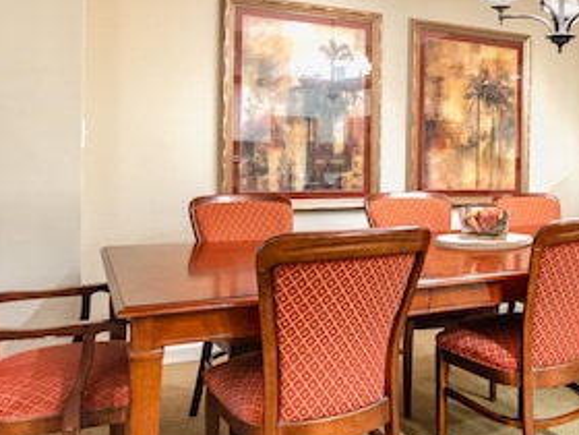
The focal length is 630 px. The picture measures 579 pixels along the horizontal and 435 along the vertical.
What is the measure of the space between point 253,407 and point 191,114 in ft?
7.58

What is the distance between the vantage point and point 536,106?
453 centimetres

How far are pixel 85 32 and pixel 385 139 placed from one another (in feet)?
6.03

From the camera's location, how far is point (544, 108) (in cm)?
456

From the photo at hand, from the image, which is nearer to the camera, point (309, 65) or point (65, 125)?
point (65, 125)

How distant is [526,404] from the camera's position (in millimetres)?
2016

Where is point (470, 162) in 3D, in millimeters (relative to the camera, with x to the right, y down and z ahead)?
(1279, -386, 4324)

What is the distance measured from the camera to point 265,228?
3.14 m

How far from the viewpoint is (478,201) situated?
4.32 metres

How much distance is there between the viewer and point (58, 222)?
3.15 meters

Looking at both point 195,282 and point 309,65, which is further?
point 309,65

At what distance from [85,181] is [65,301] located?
70 cm

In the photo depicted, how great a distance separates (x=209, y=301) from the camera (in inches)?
71.2

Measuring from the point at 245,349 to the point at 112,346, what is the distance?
0.77 meters

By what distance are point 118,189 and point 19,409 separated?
1.92 m

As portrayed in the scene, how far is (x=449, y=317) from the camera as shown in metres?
3.03

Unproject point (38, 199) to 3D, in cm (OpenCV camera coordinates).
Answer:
(-107, -10, 312)

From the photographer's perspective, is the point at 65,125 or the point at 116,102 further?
the point at 116,102

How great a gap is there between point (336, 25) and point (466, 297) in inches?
95.1

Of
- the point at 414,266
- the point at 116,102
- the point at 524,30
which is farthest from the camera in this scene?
the point at 524,30

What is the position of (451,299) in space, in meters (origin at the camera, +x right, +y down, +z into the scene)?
(0.54, 0.27, 2.06)

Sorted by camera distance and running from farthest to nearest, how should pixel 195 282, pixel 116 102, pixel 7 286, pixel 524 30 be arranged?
1. pixel 524 30
2. pixel 116 102
3. pixel 7 286
4. pixel 195 282

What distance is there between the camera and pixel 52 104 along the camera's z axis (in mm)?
3099
